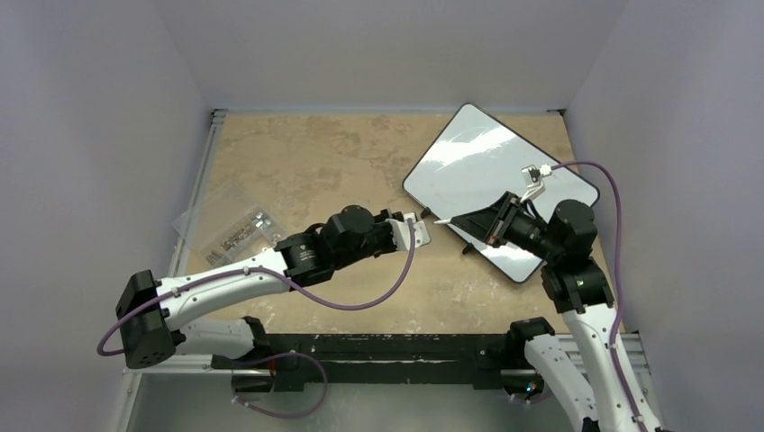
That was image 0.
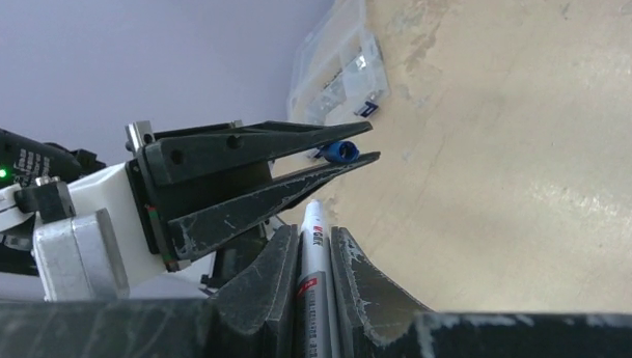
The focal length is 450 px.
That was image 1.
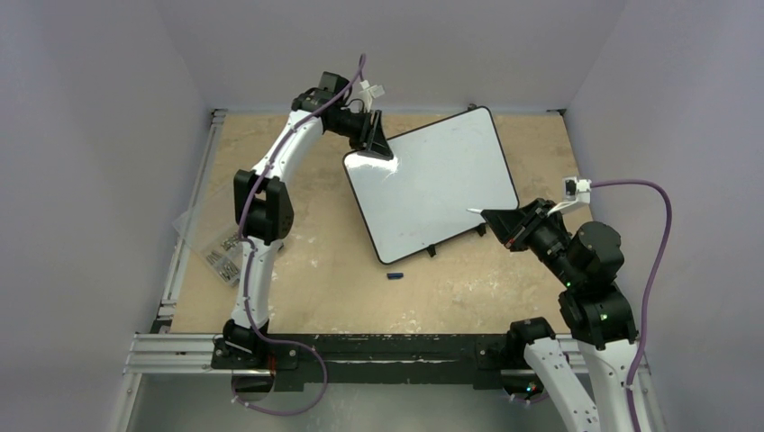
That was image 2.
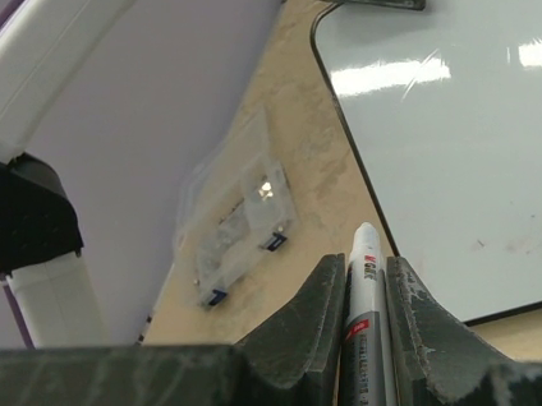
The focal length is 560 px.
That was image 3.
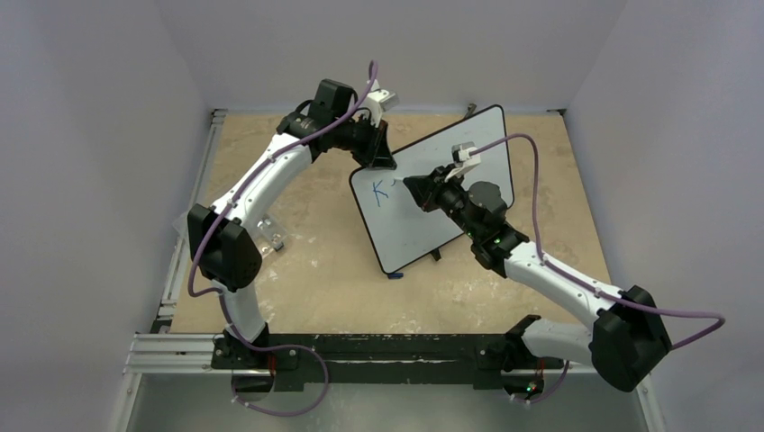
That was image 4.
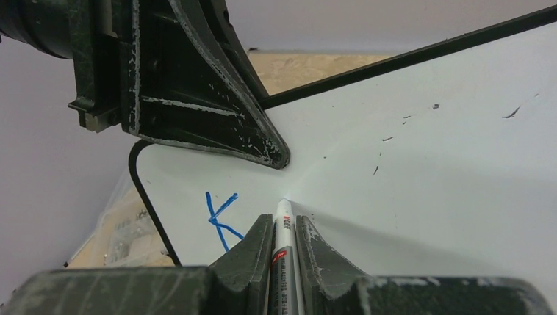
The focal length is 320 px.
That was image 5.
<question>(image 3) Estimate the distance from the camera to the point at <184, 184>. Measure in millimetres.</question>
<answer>About 958 mm.</answer>
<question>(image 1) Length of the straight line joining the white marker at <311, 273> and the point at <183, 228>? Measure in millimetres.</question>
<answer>I'd say 123 mm.</answer>
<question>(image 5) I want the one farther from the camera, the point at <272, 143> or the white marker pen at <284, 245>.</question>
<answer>The farther one is the point at <272, 143>.</answer>
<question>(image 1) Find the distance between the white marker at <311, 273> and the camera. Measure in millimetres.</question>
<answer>The depth is 117 mm.</answer>
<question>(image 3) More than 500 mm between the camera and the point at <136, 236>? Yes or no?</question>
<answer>yes</answer>
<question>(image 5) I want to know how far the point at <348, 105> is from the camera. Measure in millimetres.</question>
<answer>156 mm or so.</answer>
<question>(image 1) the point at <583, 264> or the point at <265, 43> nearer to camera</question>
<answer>It's the point at <583, 264>.</answer>
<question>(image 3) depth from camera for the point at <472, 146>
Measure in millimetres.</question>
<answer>415 mm.</answer>
